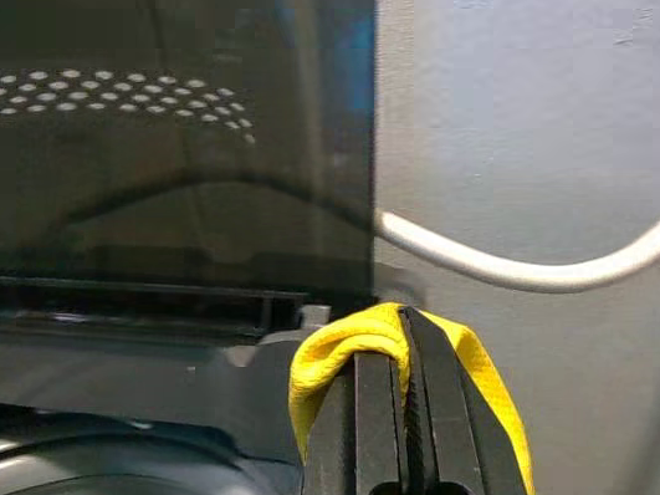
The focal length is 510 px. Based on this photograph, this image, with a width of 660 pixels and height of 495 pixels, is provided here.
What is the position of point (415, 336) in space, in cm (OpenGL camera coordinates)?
(1.6, -1.6, -9.1)

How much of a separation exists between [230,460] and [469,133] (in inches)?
13.16

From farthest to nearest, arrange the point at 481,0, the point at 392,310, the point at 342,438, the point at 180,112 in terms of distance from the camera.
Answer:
the point at 481,0 > the point at 180,112 > the point at 392,310 > the point at 342,438

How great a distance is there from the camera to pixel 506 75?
1.361 ft

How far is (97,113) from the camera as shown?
0.323 metres

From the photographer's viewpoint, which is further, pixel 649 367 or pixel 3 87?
pixel 649 367

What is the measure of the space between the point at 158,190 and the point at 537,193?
311mm

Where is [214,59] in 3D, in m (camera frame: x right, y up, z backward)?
(-0.067, 0.109, -0.294)

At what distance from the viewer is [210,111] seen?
305 millimetres

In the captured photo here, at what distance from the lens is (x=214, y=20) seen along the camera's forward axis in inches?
11.25

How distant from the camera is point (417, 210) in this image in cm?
46.0

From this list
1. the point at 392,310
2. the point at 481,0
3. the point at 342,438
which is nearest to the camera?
the point at 342,438

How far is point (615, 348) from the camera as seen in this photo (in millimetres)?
467

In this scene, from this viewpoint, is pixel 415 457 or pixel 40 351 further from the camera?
pixel 40 351

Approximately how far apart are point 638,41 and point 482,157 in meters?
0.142

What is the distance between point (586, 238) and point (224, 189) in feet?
1.034

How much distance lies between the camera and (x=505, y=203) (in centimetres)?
44.3

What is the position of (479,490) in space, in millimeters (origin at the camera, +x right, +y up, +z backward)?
(20, -33, -66)

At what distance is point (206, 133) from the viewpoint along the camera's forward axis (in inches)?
12.25

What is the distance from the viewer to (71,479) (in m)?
0.427

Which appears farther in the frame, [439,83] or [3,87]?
[439,83]

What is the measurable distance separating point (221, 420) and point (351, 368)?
0.278 metres

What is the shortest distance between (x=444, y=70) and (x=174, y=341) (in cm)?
30.4
